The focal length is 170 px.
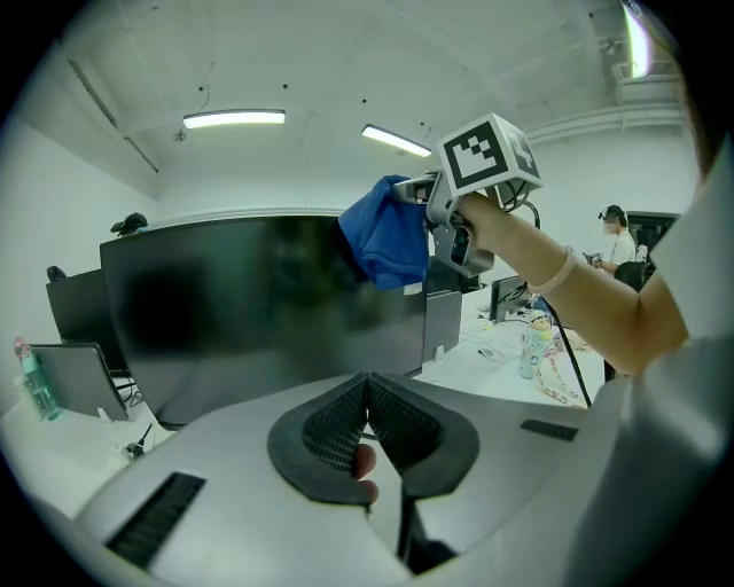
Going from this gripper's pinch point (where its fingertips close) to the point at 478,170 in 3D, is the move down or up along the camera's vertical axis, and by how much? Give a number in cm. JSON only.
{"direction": "up", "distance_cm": 16.2}

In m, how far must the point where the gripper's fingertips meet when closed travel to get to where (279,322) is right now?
0.19

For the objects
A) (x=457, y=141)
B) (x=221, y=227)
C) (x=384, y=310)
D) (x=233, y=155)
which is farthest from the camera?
(x=233, y=155)

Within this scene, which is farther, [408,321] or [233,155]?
[233,155]

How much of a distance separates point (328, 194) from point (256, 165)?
136.7cm

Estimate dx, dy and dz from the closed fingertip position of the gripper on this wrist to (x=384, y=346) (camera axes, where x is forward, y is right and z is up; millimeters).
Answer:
(230, 33, -61)

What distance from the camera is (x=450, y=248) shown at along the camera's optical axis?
0.657ft

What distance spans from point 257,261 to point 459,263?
10.67 inches

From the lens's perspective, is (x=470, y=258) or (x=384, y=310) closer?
(x=470, y=258)

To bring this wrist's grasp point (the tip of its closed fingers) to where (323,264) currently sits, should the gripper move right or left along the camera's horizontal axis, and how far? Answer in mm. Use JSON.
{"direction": "left", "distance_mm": 71}

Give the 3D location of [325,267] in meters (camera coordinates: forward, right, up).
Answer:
(0.264, -0.062, 0.036)

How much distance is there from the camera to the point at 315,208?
2698 millimetres

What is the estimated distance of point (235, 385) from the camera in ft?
0.74

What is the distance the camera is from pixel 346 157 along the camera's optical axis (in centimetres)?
284.3

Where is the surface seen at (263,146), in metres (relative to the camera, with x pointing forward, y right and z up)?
(2.118, -1.676, 2.393)

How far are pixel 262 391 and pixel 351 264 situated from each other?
0.27 m

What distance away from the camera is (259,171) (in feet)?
7.56

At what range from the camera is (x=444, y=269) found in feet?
5.53

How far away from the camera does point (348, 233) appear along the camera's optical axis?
0.26 meters

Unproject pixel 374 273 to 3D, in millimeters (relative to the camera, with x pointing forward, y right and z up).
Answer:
(269, 15, 27)

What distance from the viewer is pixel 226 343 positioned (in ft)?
0.70

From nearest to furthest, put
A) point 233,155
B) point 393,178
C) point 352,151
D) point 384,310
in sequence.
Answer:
point 393,178 < point 384,310 < point 233,155 < point 352,151

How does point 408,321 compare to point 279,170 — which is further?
point 279,170

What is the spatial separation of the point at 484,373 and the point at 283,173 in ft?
11.57

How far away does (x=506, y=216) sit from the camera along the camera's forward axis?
15.6cm

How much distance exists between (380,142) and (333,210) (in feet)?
4.98

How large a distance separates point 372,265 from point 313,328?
0.452 feet
